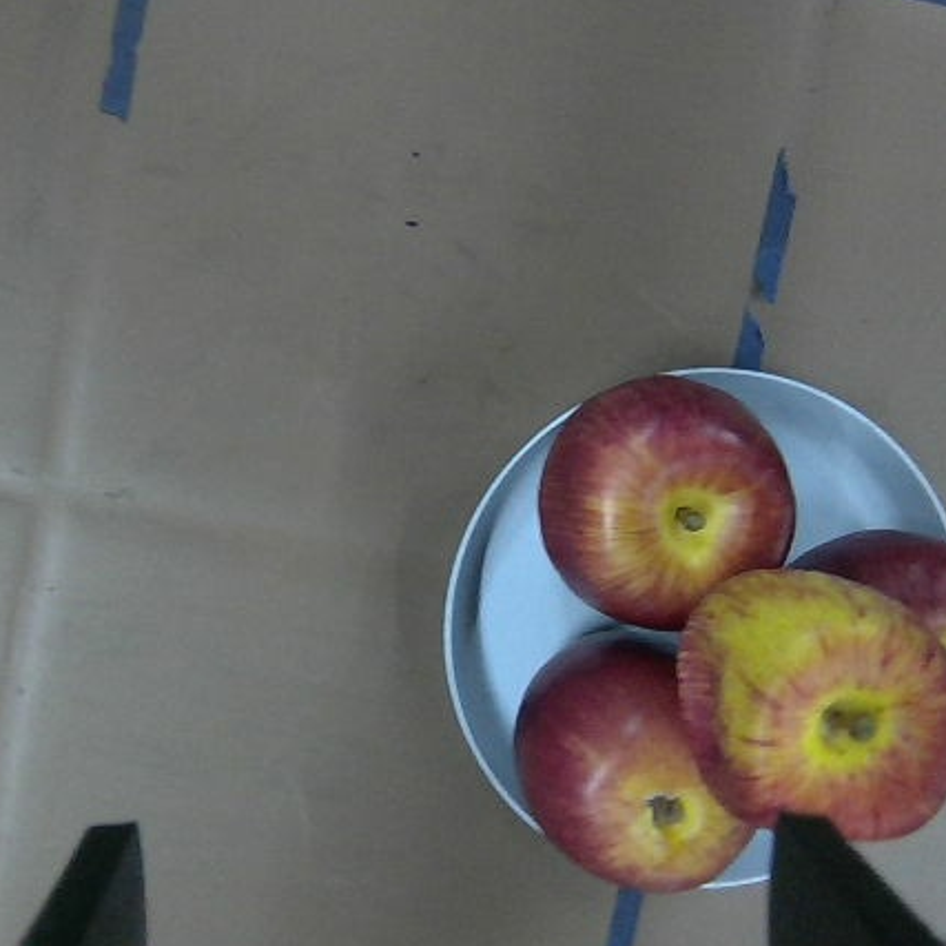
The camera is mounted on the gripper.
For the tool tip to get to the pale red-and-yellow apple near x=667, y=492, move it 7.1 cm right, 3.8 cm up and 14.0 cm forward.
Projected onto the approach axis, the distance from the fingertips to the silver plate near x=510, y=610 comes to 19.4 cm.
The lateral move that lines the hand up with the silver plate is 3.3 cm right.
